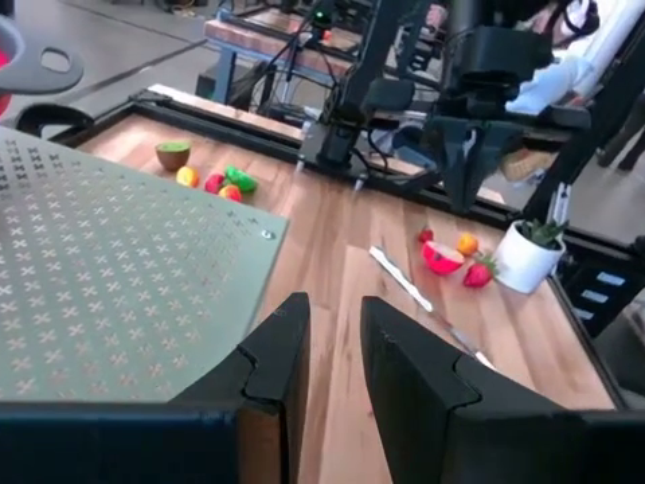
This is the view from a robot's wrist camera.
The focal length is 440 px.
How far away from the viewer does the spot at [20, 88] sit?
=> About 17.8 cm.
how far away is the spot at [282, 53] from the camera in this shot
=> About 171.4 cm.
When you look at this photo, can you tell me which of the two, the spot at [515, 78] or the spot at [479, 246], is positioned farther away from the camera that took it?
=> The spot at [479, 246].
